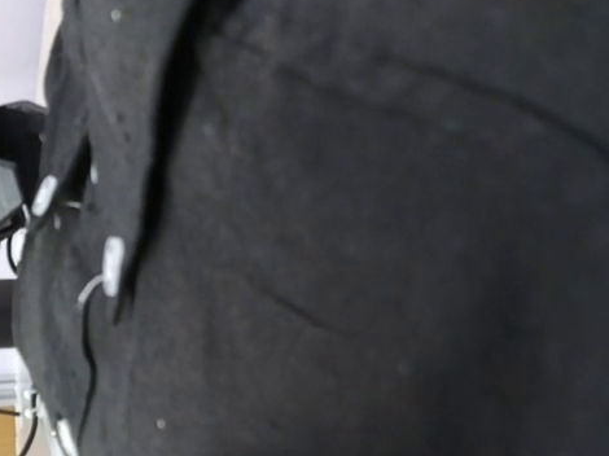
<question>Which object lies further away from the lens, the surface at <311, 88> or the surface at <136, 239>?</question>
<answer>the surface at <136, 239></answer>
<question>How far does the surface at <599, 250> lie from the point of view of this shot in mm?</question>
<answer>about 73 mm</answer>
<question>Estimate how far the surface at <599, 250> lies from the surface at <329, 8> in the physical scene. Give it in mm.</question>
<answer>about 56 mm</answer>
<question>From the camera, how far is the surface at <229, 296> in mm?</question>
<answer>about 111 mm</answer>
